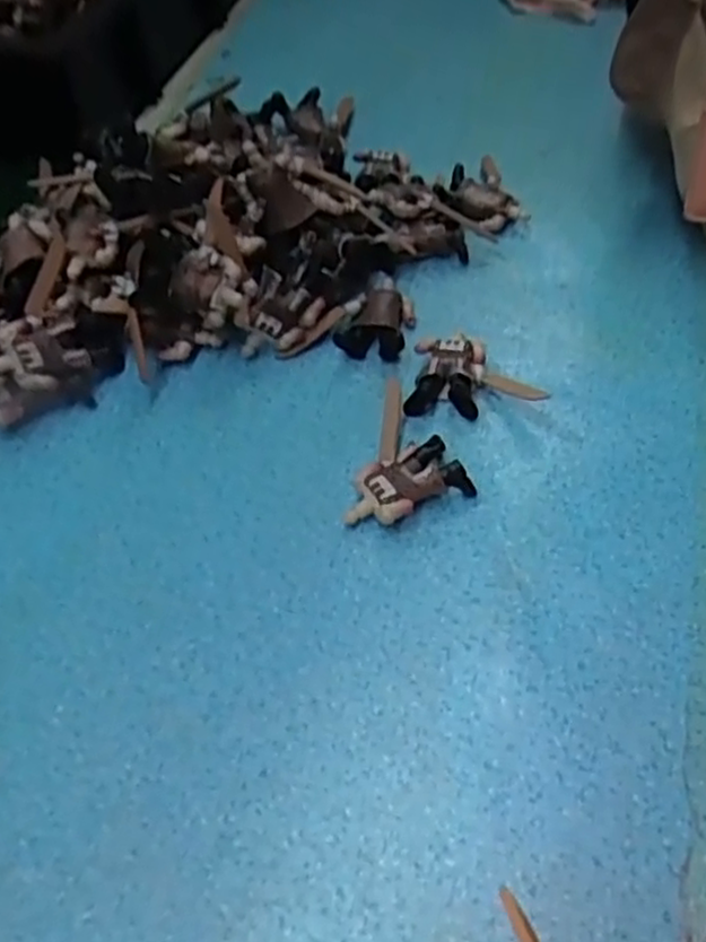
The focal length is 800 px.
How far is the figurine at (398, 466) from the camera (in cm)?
38.6
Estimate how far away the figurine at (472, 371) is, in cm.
41.3
